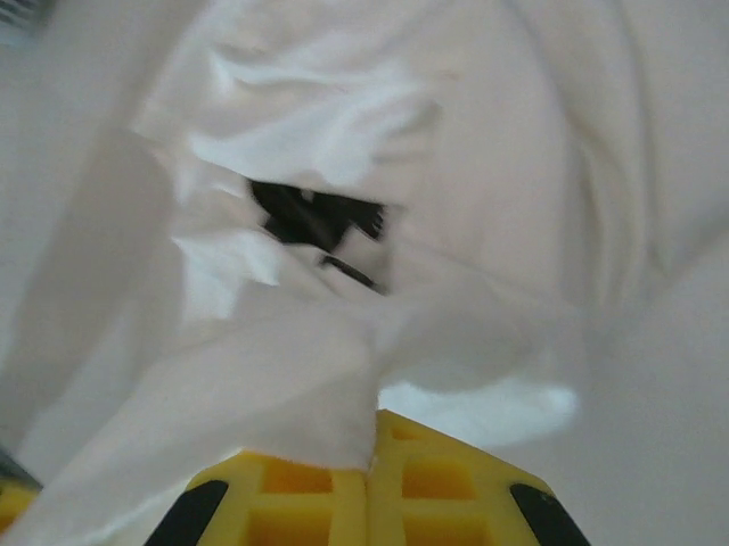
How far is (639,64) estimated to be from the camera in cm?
21.3

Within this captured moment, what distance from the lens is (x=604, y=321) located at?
0.211m

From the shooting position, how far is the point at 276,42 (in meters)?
0.269

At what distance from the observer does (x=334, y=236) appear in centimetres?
26.4

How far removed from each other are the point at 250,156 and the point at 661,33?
0.215m

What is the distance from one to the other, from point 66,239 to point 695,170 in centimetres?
44.9

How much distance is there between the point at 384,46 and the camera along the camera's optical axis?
7.88 inches

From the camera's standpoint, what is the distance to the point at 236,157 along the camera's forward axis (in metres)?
0.256

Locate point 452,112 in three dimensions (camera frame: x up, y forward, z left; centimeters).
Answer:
(7.0, 19.4, -3.9)

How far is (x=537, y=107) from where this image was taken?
0.177 metres

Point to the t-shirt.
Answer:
(285,387)

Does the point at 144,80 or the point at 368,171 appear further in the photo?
the point at 144,80

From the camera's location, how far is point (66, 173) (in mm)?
394

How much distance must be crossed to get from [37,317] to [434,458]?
1.456 feet

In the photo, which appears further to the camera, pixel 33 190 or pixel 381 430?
pixel 33 190

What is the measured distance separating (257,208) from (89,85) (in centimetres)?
24.7

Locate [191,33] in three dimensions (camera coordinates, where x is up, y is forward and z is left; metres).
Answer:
(0.159, 0.294, 0.113)

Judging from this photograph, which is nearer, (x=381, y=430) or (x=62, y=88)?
(x=381, y=430)
